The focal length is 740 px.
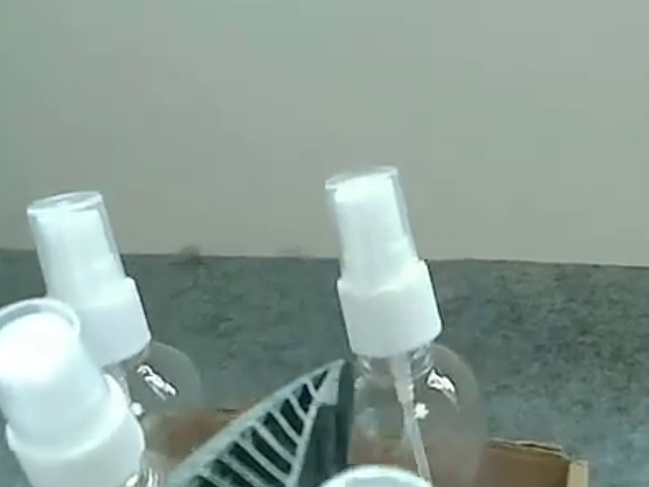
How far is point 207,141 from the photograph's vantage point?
1.349 feet

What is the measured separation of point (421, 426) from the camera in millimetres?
187

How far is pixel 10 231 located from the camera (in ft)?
1.599

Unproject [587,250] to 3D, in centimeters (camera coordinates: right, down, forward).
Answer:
(13.6, 0.3, 37.2)

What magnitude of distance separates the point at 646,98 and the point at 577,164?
0.148 ft

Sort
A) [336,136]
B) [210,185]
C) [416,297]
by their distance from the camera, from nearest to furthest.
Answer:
1. [416,297]
2. [336,136]
3. [210,185]

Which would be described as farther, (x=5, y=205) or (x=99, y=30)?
(x=5, y=205)

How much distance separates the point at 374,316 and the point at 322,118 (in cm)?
22.7

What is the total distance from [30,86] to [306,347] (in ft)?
0.698

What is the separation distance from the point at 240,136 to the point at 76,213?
222 mm

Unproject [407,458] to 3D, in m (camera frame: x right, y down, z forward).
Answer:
(0.021, 0.055, 0.191)

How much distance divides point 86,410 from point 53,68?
0.314m

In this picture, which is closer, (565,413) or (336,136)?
(565,413)

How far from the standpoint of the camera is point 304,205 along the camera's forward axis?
41.2 centimetres

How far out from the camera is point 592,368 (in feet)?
1.011

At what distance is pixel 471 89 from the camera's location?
1.150 feet

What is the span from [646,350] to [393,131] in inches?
6.33

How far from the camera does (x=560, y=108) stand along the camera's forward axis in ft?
1.118

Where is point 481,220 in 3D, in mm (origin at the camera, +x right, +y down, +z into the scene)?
(82, -12, 383)

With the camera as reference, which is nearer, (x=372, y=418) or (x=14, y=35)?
(x=372, y=418)

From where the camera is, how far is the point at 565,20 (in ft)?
1.053

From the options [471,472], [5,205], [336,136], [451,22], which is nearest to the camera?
[471,472]

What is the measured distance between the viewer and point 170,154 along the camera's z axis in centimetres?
42.3
